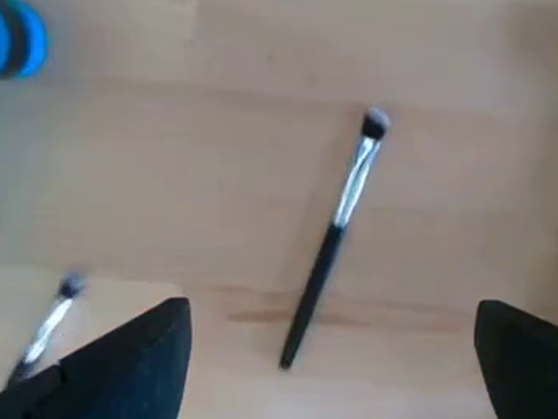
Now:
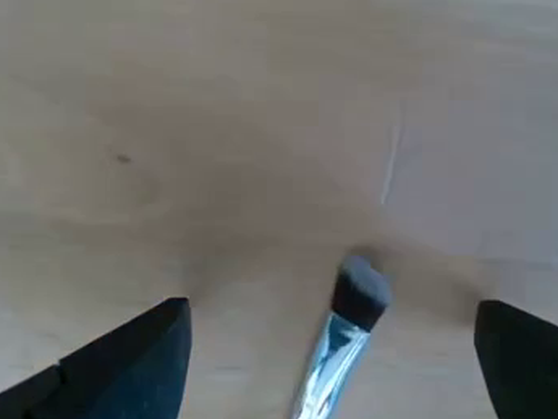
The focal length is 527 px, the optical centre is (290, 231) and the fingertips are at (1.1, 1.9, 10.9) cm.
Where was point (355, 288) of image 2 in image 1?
[373, 122]
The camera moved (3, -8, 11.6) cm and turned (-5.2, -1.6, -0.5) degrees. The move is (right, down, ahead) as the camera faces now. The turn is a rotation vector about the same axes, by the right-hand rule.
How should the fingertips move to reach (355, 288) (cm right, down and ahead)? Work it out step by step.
In image 1: (373, 122)
Lens distortion: small
With the camera's turn undone = (373, 122) rotated by (5.2, 1.6, 0.5) degrees = (391, 71)
Disparity in y = 71 - 288 = -217 px
Pixels from centre = 71 - 231 = -160 px
Depth = (focal length × move down - pixels from centre × move ahead) / disparity = (527 × (-8) - (-160) × 11.6) / (-217) = (-4216 - (-1856)) / (-217) = -2360 / (-217) = 10.9 cm
Right of the camera = (x - centre x) × depth / focal length = (355 - 290) × 10.9 / 527 = 1.3 cm
Down from the camera = (y - centre y) × depth / focal length = (288 - 231) × 10.9 / 527 = 1.2 cm
From the fingertips = (right, down, depth) - fingertips = (1.3, 1.2, 10.9) - (1.1, 1.9, 10.9) = (0.2, -0.7, 0.0) cm
Is that point where the fingertips would close? yes
